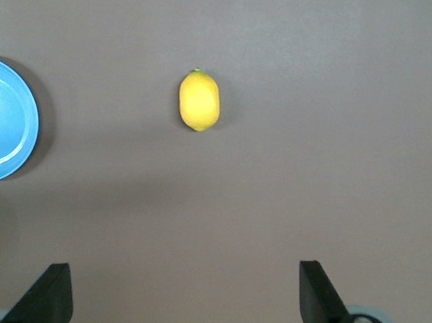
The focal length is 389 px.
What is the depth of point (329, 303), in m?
0.116
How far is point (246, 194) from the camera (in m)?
0.633
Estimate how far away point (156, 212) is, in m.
0.634
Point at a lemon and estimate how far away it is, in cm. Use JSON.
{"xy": [200, 99], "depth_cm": 55.1}
